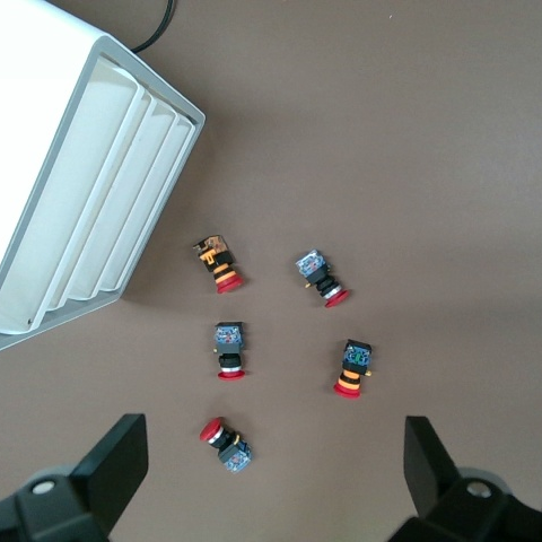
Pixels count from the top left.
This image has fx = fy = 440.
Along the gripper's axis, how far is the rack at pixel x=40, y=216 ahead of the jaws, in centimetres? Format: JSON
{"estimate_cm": 21.1}
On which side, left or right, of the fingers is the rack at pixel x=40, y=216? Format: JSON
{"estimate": "left"}
